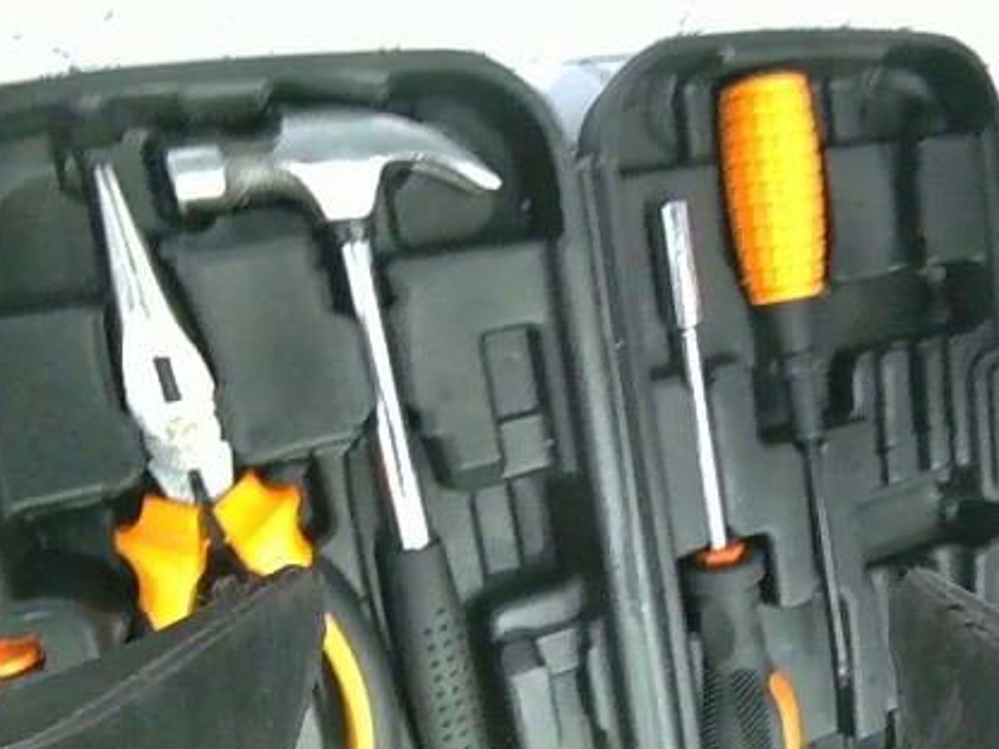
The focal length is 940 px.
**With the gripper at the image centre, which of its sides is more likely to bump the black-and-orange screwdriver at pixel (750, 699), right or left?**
Right.

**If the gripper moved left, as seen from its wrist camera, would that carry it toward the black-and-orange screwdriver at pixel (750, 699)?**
No.

